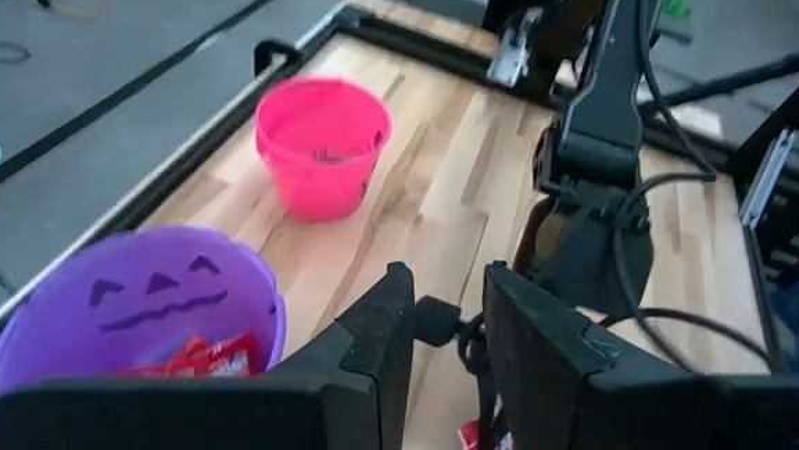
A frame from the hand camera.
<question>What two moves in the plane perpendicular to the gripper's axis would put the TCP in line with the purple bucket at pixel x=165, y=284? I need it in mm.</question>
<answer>To center the purple bucket at pixel x=165, y=284 on the tool axis, the gripper moves 219 mm left and 139 mm down.</answer>
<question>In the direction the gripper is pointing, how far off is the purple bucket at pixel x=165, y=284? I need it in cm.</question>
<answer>Approx. 23.8 cm.</answer>
